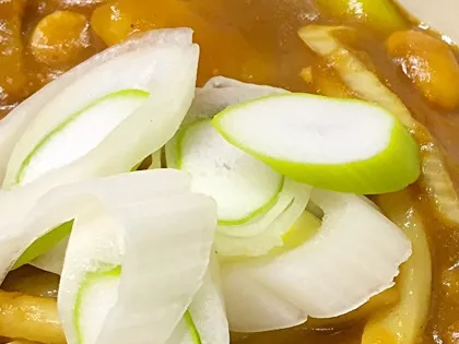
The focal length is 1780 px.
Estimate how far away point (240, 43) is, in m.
0.320
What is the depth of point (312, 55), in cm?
32.4
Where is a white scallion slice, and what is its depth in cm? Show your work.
Location: (325, 142)
Opposite edges: (213, 118), (419, 162)
Apparent size = sqrt((419 - 213)^2 + (162 - 118)^2) = 211 px
Real size ≈ 3.4 cm
Depth = focal length * real size / apparent size = 1780 * 3.4 / 211 = 28.7 cm
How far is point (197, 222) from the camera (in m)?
0.276
